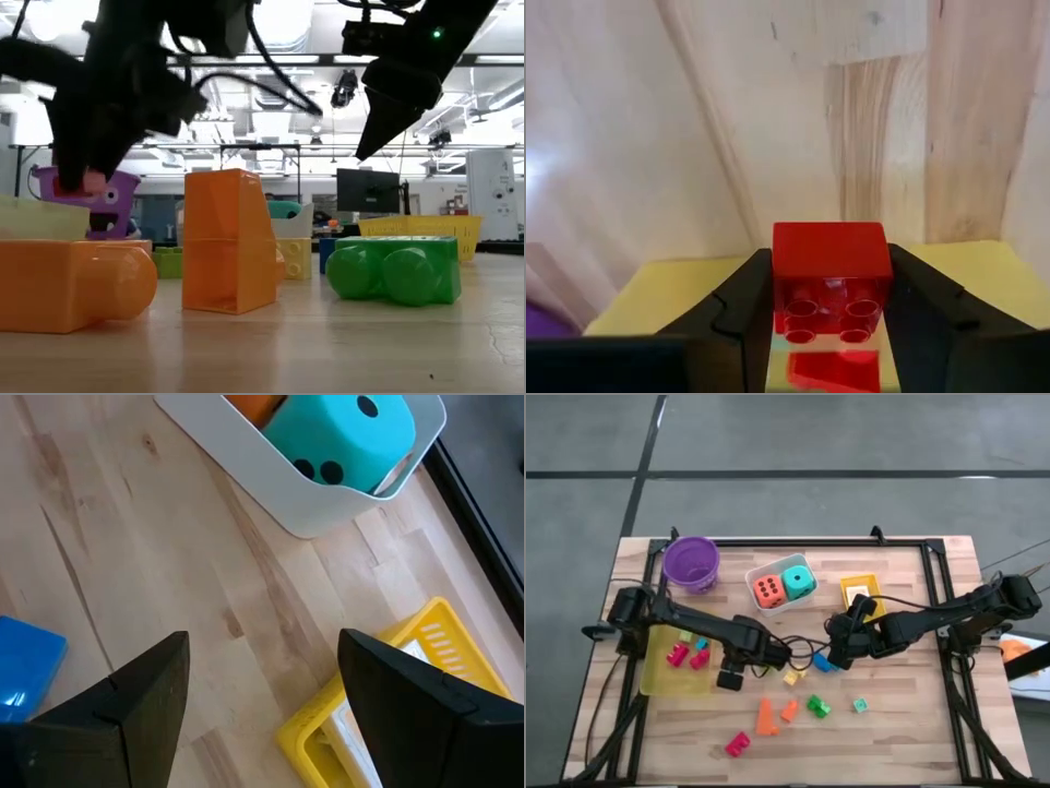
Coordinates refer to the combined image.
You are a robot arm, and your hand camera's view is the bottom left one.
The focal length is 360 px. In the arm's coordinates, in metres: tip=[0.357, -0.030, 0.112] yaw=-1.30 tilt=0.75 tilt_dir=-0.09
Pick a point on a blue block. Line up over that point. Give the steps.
Blue block: pixel (11, 668)
Where the gripper would land: (192, 682)
Error right in the picture ≈ -0.092 m
Error up in the picture ≈ 0.000 m
Picture right, in the arm's axes = (cos(yaw), sin(yaw)) = (cos(-1.30), sin(-1.30)) = (0.267, -0.964)
Picture up, in the arm's axes = (-sin(yaw), cos(yaw)) = (0.964, 0.267)
Move = error right · picture right + error up · picture up = -0.092 · (0.267, -0.964) + 0.000 · (0.964, 0.267) = (-0.025, 0.089) m
Target = tip + move = (0.357, -0.030) + (-0.025, 0.089) = (0.332, 0.059) m
Length of the move = √((-0.025)² + 0.089²) = 0.092 m
Lined up before moving (within 0.02 m)? 0.092 ≥ 0.02, so no
